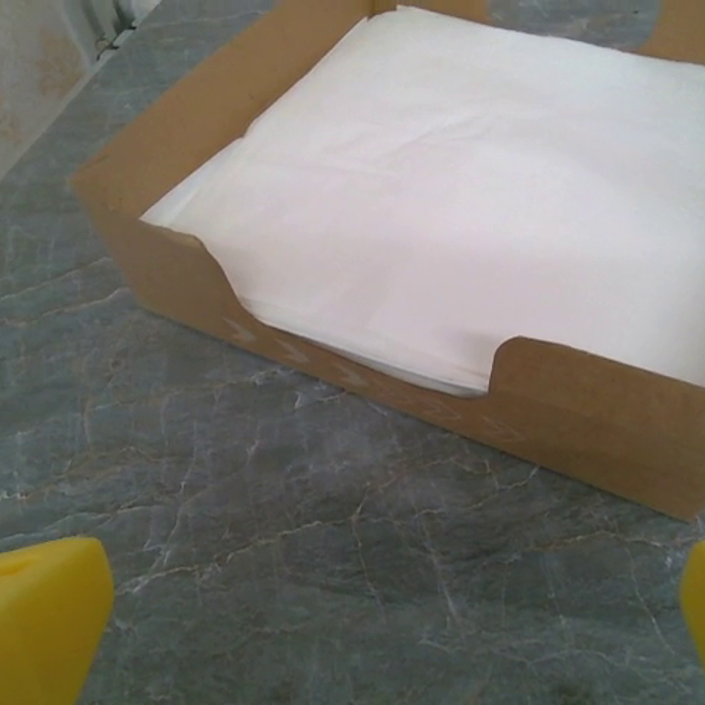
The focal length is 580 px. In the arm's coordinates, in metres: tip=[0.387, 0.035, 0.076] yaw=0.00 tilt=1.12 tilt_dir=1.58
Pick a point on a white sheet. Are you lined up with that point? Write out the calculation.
White sheet: pixel (464, 187)
Going straight down, the gripper lands at: (405, 652)
Error right in the picture ~ 0.026 m
Error up in the picture ~ 0.146 m
Picture right, in the arm's axes = (cos(yaw), sin(yaw)) = (cos(0.00), sin(0.00)) = (1.000, 0.000)
Picture up, in the arm's axes = (-sin(yaw), cos(yaw)) = (0.000, 1.000)
Move = error right * picture right + error up * picture up = 0.026 * (1.000, 0.000) + 0.146 * (0.000, 1.000) = (0.026, 0.146) m
Target = tip + move = (0.387, 0.035) + (0.026, 0.146) = (0.413, 0.181) m
Length of the move = sqrt(0.026**2 + 0.146**2) = 0.148 m
Lined up (within 0.02 m)? 0.148 >= 0.02, so no
